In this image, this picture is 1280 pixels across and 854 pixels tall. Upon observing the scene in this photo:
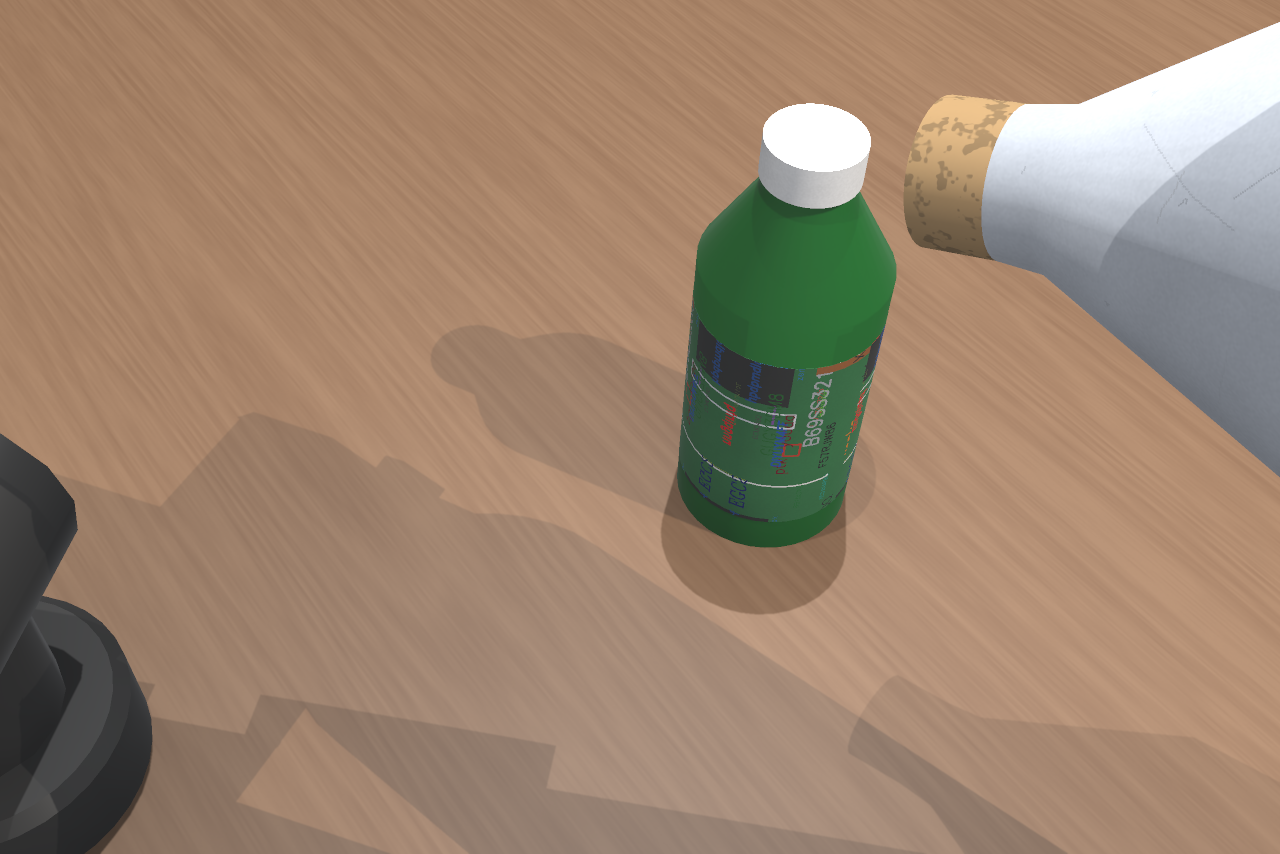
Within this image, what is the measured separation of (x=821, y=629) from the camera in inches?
18.18

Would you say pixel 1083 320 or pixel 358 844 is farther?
pixel 1083 320

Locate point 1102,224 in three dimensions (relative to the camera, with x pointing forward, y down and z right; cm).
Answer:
(23.3, -3.4, 7.7)

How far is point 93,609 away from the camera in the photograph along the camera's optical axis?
0.457 meters

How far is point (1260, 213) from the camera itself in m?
0.205

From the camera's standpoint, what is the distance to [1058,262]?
247 millimetres

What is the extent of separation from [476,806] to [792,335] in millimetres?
169

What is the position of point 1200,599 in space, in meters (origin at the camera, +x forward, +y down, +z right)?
(0.475, 0.059, 0.191)

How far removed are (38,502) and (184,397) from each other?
0.168 m

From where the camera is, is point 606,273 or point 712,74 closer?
point 606,273

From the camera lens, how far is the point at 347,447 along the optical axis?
50.5cm

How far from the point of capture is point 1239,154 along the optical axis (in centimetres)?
21.0

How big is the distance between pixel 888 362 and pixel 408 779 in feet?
0.801

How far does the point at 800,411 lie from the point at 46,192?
0.353 m

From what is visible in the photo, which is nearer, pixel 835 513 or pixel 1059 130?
pixel 1059 130

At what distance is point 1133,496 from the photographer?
1.650 ft

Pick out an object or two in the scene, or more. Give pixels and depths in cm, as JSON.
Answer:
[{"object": "bottle", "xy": [784, 335], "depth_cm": 40.3}]

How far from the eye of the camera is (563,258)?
0.573 m
